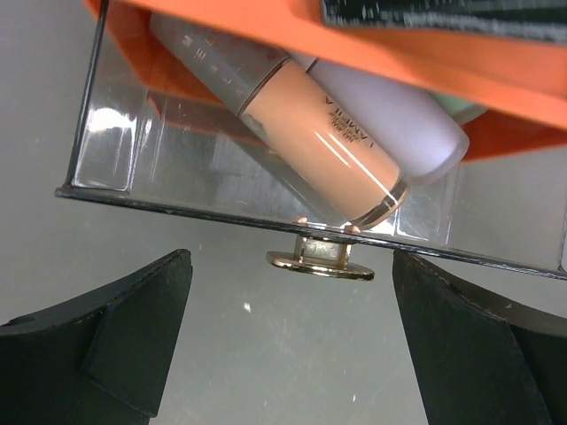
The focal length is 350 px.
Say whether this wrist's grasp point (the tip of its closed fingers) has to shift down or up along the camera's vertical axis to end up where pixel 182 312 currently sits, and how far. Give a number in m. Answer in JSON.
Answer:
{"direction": "down", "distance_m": 0.021}

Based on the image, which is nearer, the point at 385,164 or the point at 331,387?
the point at 385,164

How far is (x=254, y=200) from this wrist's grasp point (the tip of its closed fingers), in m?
0.092

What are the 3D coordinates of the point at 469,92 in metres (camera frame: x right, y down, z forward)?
(0.054, -0.036, 0.102)

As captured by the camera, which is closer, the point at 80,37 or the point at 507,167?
the point at 80,37

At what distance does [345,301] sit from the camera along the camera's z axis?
25.1 cm

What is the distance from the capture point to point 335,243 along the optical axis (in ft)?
0.420

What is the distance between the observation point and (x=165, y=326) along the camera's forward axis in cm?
12.0

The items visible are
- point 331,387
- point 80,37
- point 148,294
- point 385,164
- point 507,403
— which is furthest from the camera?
point 331,387

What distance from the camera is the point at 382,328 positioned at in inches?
10.15

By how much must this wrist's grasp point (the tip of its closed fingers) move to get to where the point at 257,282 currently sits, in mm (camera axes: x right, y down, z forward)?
(-22, 28, 88)

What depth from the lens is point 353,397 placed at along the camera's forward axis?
0.254 meters

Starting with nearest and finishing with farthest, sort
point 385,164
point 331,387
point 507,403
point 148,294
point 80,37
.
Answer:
point 507,403
point 148,294
point 385,164
point 80,37
point 331,387

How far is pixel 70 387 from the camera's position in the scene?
7.1 cm

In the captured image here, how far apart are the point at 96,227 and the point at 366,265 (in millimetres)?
184

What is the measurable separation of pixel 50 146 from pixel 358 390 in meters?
0.266

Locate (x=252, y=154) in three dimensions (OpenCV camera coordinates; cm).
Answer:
(-2.4, -3.9, 23.2)

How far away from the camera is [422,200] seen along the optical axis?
10.33 inches

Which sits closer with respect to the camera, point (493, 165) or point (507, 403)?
point (507, 403)

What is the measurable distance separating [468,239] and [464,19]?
226 mm

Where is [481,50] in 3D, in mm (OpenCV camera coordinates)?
(53, -44, 93)

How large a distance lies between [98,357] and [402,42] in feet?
0.365

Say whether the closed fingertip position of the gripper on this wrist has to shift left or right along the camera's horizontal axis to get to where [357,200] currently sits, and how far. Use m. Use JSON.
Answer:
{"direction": "right", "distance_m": 0.026}

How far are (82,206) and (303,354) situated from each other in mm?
177

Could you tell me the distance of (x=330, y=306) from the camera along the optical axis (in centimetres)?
24.9

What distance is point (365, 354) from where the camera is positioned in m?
0.255
